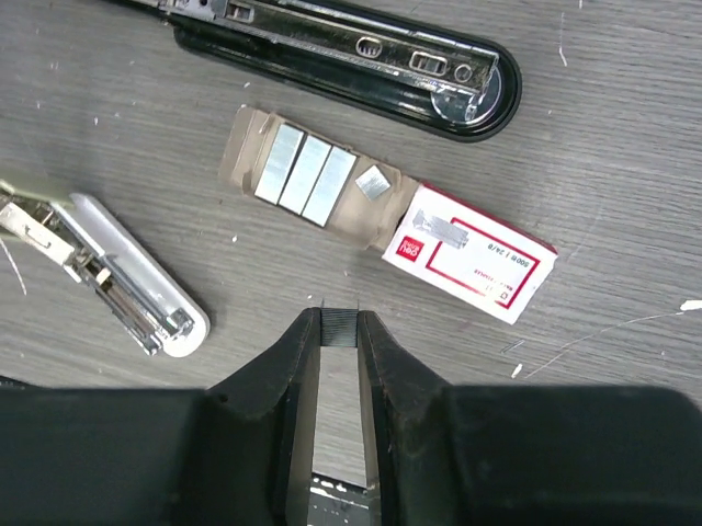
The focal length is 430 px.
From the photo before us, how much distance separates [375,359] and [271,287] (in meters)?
0.139

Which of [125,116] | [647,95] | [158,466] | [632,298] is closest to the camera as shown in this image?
[158,466]

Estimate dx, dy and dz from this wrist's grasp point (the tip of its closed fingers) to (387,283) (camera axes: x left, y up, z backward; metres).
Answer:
(-0.023, 0.010, -0.066)

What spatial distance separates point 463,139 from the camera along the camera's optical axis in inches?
7.41

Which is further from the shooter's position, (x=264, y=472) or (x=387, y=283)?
(x=387, y=283)

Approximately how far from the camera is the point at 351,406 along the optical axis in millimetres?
237

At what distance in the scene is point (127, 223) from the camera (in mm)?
234

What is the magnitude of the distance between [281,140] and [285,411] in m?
0.157

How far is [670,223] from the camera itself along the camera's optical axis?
186mm

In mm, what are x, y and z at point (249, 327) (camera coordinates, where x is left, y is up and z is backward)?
(52, -32, -236)

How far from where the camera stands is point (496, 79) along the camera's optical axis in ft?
0.573

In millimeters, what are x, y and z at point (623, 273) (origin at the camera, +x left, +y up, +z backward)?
(-127, -2, -194)

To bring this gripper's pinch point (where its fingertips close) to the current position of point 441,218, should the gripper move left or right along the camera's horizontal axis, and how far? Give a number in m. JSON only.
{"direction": "right", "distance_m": 0.045}

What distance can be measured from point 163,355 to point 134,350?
0.019 metres

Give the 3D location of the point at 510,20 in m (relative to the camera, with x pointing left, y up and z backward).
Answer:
(-0.069, 0.103, -0.178)

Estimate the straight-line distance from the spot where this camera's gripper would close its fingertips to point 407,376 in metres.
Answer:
0.064

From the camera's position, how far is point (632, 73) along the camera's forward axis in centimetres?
17.5

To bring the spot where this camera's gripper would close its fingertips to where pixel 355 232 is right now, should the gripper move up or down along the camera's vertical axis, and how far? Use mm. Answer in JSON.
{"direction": "up", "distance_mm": 35}

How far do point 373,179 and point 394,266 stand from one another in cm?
4.4

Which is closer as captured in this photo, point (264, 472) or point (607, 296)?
point (264, 472)

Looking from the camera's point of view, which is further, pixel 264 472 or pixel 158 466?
pixel 264 472

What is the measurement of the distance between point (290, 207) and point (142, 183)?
0.085 meters

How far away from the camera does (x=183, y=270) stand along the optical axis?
0.235m

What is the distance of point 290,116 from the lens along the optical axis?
205 mm

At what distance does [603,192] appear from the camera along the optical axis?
18.8cm

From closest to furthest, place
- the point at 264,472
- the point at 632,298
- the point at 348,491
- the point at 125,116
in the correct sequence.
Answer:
1. the point at 264,472
2. the point at 632,298
3. the point at 125,116
4. the point at 348,491

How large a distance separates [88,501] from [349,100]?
0.187 metres
